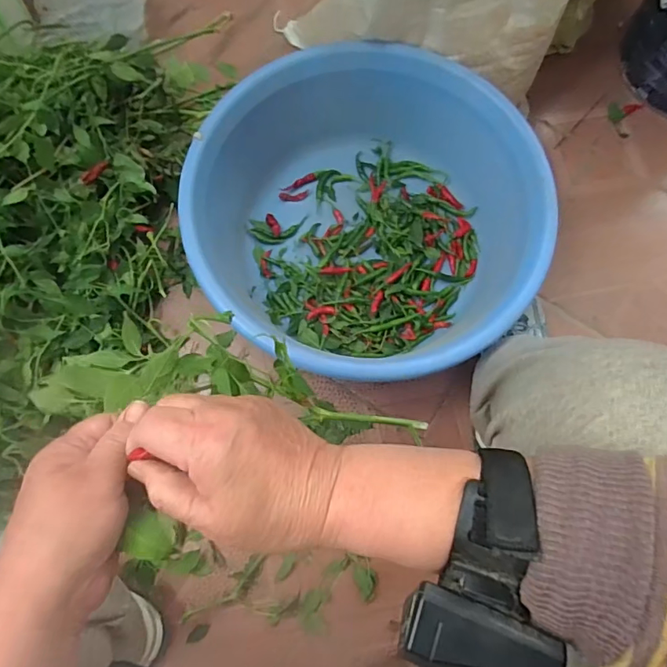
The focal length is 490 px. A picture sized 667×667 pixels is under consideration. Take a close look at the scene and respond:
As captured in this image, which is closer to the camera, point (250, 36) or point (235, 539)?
point (235, 539)

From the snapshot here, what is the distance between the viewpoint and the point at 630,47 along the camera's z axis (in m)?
0.841

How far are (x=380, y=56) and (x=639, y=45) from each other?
0.471 m

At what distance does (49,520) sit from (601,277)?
0.808 metres

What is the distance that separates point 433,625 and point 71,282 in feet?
2.128

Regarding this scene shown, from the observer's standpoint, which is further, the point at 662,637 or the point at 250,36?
the point at 250,36

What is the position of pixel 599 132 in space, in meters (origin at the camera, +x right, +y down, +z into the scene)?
(0.456, -0.346, 0.846)

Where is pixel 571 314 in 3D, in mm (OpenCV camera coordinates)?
(387, -31, 802)

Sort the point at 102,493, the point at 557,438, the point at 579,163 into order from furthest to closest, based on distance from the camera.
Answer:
1. the point at 579,163
2. the point at 557,438
3. the point at 102,493

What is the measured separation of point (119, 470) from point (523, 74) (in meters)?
0.791

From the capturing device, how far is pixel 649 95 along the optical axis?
2.798 feet

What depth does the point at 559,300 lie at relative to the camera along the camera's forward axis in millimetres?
804

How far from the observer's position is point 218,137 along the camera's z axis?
66.6 centimetres

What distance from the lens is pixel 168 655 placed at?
0.647m

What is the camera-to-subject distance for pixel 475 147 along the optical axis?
0.755 m

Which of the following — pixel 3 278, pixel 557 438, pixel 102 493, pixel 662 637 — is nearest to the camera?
pixel 662 637

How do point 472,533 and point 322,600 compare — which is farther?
point 322,600

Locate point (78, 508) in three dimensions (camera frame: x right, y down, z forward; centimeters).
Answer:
(-13.0, 8.9, 25.1)

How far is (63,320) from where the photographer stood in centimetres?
66.6

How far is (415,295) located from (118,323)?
0.439 m

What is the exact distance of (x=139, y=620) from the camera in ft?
1.921

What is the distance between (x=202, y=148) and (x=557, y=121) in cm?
61.6

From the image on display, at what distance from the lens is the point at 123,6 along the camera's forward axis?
78.7cm
